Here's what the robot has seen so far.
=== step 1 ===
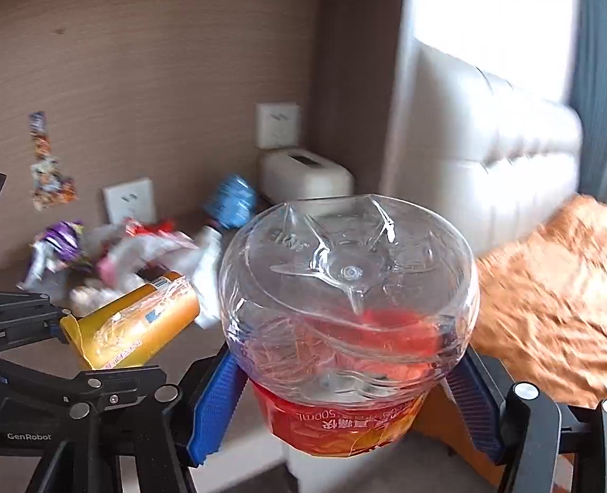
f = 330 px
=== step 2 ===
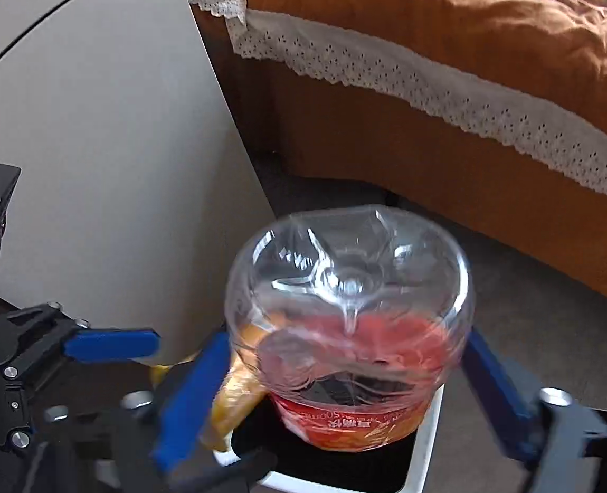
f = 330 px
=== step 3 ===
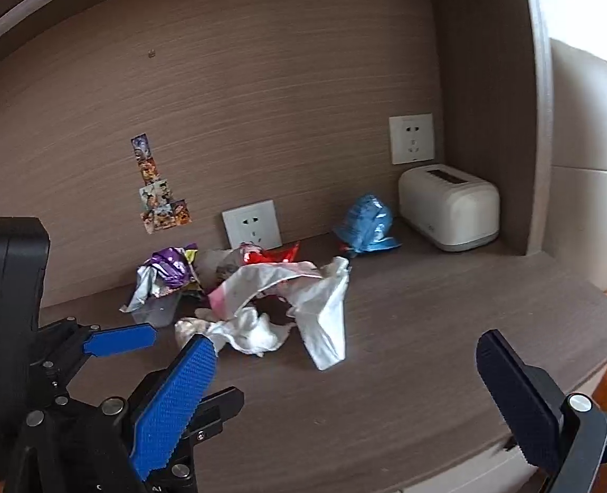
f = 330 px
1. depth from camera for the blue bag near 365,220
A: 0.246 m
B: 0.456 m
B
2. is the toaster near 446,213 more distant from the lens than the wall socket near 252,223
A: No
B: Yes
A
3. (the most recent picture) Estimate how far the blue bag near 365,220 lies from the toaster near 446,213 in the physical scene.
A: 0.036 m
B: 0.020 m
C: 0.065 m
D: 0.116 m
D
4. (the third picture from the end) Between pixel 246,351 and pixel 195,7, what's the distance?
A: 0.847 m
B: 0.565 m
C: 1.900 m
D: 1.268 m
B
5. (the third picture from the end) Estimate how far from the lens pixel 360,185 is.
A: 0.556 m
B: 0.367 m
A
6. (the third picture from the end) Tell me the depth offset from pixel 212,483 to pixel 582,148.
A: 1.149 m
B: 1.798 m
A
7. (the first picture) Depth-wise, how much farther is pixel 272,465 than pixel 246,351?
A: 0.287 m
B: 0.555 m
A
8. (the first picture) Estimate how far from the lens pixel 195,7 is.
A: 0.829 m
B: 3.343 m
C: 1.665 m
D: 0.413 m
D
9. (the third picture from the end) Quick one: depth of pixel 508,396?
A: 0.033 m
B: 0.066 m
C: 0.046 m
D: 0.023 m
B
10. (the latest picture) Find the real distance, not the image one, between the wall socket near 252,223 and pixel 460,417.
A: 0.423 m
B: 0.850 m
A
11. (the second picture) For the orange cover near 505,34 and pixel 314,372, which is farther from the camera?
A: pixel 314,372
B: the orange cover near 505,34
B
